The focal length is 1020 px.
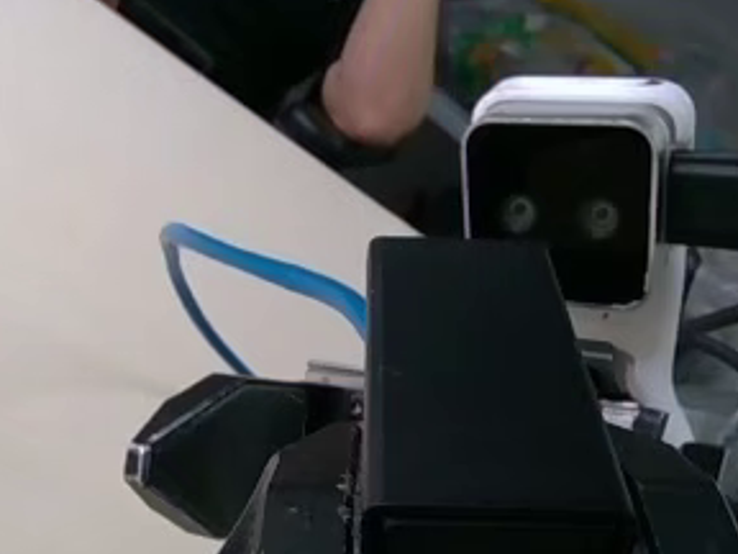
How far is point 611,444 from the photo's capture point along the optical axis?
0.078 metres

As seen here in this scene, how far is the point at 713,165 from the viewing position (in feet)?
0.645

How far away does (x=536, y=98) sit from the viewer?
20.1 cm

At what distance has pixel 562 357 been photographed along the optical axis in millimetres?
89

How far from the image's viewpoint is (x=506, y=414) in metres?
0.081

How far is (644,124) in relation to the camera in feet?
0.632

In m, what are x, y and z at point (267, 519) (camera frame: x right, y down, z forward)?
(-0.007, 0.017, 0.070)

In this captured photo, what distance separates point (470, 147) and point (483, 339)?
4.67 inches

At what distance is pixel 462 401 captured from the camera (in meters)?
0.082

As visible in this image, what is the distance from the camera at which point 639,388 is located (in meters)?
0.211

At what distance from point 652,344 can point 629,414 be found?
0.024 m

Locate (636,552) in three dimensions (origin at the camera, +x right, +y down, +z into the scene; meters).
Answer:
(0.019, 0.020, 0.071)

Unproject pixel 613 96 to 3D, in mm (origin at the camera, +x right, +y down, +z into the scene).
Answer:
(47, -35, 201)

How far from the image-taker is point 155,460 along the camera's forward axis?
0.164 meters
